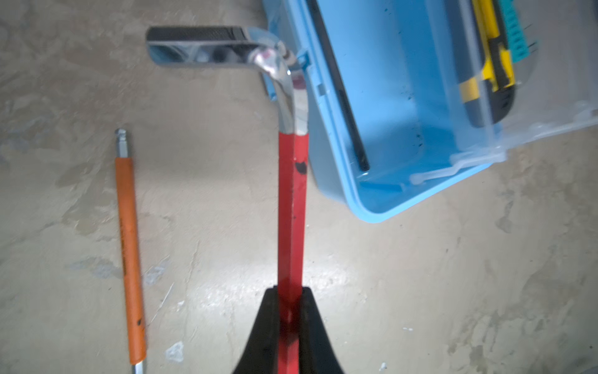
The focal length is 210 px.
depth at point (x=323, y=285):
8.7 inches
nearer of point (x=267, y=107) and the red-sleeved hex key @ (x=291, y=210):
the red-sleeved hex key @ (x=291, y=210)
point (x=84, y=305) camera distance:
6.7 inches
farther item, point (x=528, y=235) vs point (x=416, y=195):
point (x=528, y=235)
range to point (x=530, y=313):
11.9 inches
